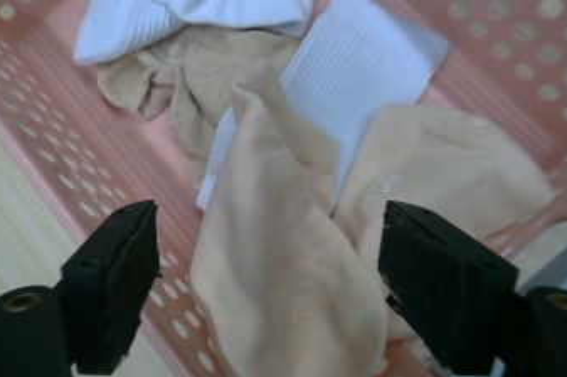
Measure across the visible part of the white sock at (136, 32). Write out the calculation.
Physical size ≈ 5.5 cm
Edges: (79, 32), (172, 32)
Apparent size = 172 − 79 = 93 px
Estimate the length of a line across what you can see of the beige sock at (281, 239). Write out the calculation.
Physical size ≈ 6.4 cm
Edges: (192, 267), (331, 224)
Apparent size = √((331 − 192)² + (267 − 224)²) = 145 px
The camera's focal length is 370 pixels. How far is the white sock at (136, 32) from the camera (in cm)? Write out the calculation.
Depth = focal length × physical size / apparent size = 370 × 5.5 / 93 = 21.9 cm
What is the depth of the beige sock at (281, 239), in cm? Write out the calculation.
Depth = focal length × physical size / apparent size = 370 × 6.4 / 145 = 16.3 cm
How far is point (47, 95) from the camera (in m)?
0.216
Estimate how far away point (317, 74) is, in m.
0.191
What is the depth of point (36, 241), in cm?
22.3
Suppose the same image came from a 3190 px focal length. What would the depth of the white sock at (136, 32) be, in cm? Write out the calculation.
Depth = focal length × physical size / apparent size = 3190 × 5.5 / 93 = 188.7 cm
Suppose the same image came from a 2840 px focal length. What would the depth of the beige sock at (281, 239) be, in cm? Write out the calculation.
Depth = focal length × physical size / apparent size = 2840 × 6.4 / 145 = 125.4 cm
